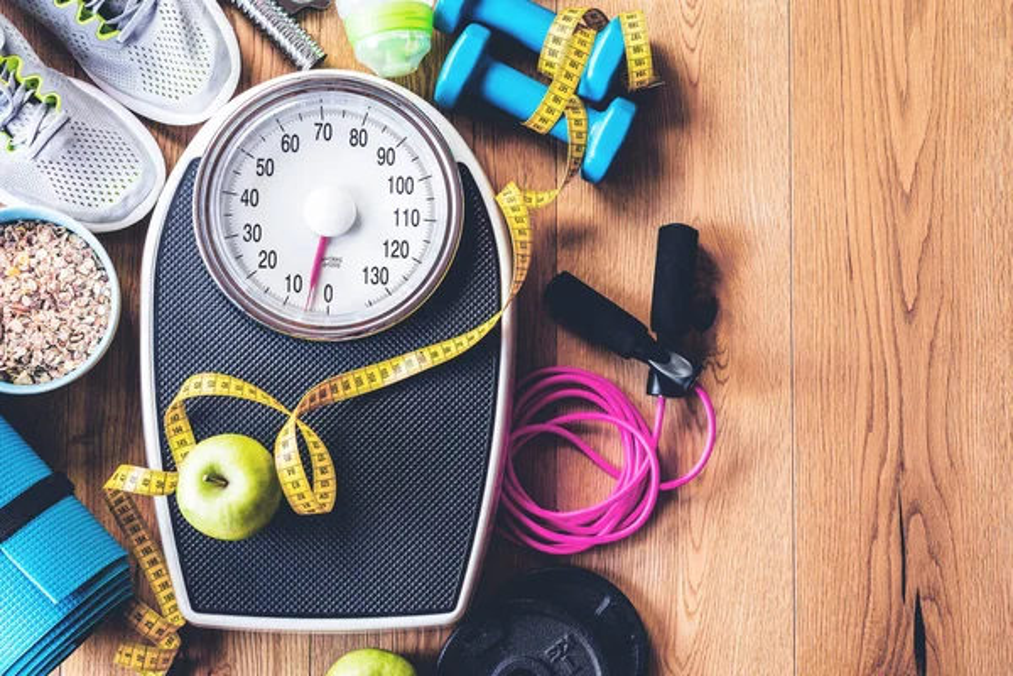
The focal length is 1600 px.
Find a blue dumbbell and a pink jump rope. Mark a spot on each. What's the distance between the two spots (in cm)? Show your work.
Blue dumbbell: at (527, 98), depth ≈ 129.3 cm
Pink jump rope: at (612, 404), depth ≈ 130.6 cm
Gap in the image plane ≈ 25.7 cm
Depth gap = 130.6 − 129.3 = 1.3 cm
Total distance = √(gap in the image plane² + depth gap²) = √(25.7² + 1.3²) = 25.7 cm
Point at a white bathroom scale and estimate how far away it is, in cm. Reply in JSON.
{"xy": [323, 330], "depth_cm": 122.6}
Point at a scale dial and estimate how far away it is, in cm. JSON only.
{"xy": [330, 207], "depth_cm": 121.8}
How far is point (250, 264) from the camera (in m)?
1.232
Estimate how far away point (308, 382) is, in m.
1.239
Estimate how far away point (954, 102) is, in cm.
136.0
